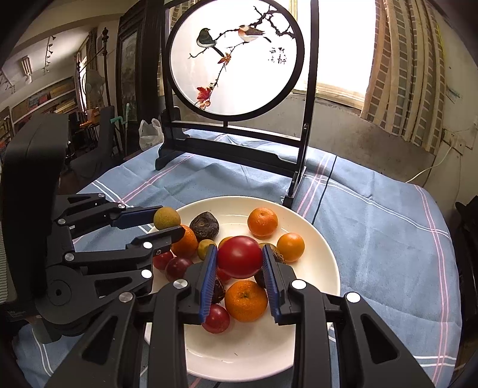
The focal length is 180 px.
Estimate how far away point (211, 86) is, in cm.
32.1
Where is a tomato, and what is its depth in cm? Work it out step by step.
Location: (240, 257)
Opposite edges: (240, 235), (240, 279)
Size in the image = 279 − 235 = 44 px
Real size ≈ 3.0 cm
Depth = focal length × real size ÷ size in the image = 180 × 3.0 ÷ 44 = 12.3 cm
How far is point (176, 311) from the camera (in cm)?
6.1
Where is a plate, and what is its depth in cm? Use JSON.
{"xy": [323, 269], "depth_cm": 20.4}
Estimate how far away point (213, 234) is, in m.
0.251
